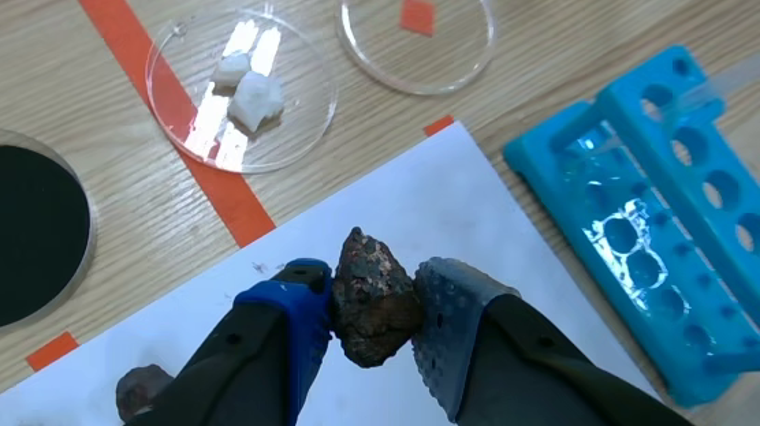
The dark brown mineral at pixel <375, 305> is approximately 2.2 centimetres in width.
